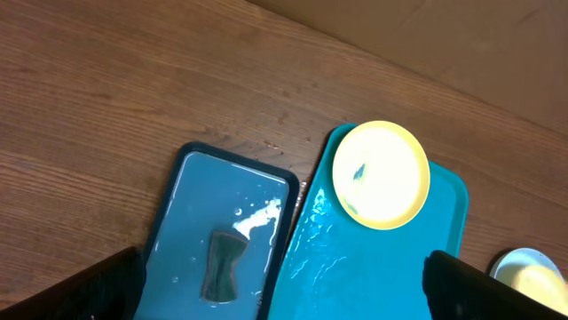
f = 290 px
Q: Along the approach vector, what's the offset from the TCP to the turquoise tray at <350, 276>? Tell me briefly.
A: Around 10.7 inches forward.
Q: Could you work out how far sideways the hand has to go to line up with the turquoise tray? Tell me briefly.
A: Around 4.2 inches to the right.
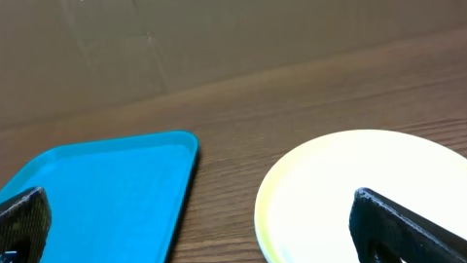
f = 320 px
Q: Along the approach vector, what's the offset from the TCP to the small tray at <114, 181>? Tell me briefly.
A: Around 10.3 inches forward.
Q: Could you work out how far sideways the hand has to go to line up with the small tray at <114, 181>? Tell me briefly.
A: Around 4.5 inches to the left.
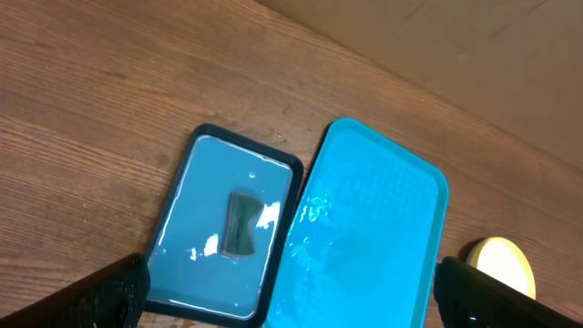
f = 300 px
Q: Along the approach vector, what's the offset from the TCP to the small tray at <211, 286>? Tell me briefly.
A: Around 9.5 inches forward.
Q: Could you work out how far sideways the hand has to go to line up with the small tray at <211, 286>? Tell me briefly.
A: Around 4.7 inches to the left.
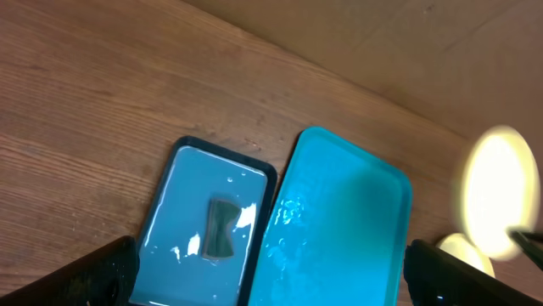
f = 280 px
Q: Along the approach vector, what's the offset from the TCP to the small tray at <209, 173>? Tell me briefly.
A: Around 14.0 inches forward.
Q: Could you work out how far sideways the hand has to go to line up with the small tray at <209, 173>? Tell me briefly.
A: Around 4.4 inches to the left.
